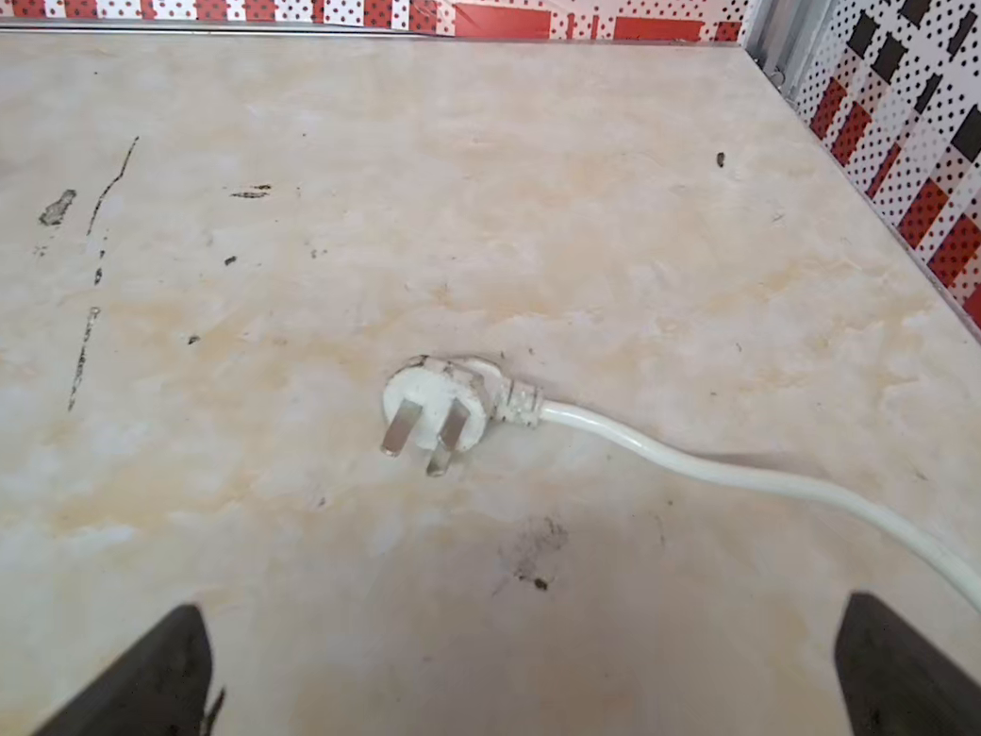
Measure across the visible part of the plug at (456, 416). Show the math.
Real size ~ 5.0 cm
Endpoints: (384, 413), (536, 421)
Apparent size = sqrt((536 - 384)**2 + (421 - 413)**2) = 152 px
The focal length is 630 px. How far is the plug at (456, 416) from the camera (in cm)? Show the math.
Depth = focal length * real size / apparent size = 630 * 5.0 / 152 = 20.7 cm
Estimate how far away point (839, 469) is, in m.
0.216
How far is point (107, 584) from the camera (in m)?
0.170
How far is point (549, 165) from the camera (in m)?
0.318
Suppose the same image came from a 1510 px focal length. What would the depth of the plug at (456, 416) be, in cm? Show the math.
Depth = focal length * real size / apparent size = 1510 * 5.0 / 152 = 49.7 cm
